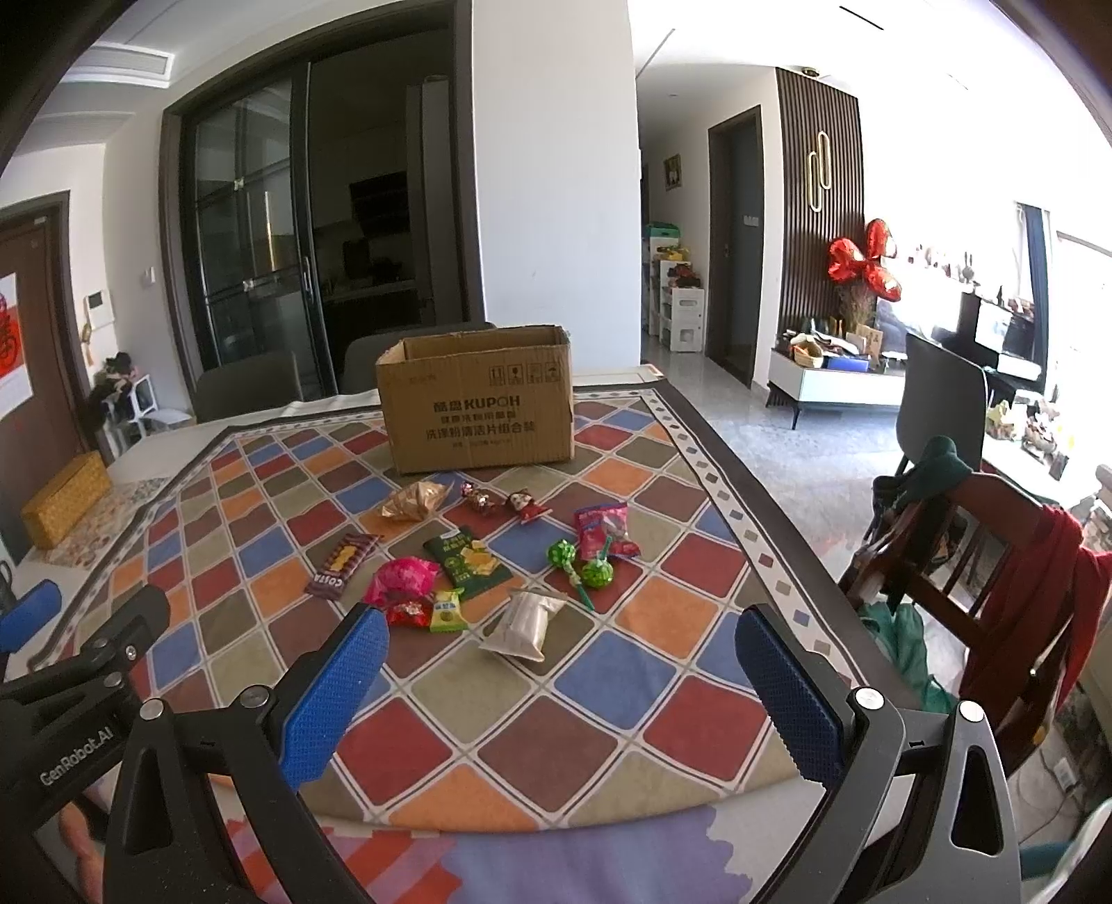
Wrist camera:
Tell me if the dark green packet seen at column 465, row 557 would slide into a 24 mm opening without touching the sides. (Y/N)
N

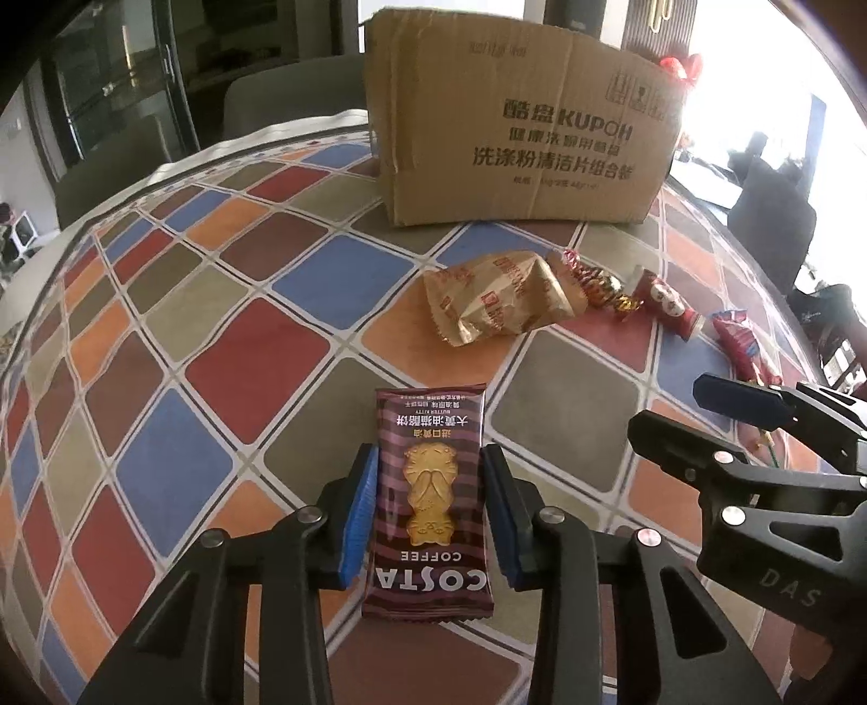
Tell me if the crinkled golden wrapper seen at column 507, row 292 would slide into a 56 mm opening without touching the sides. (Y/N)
Y

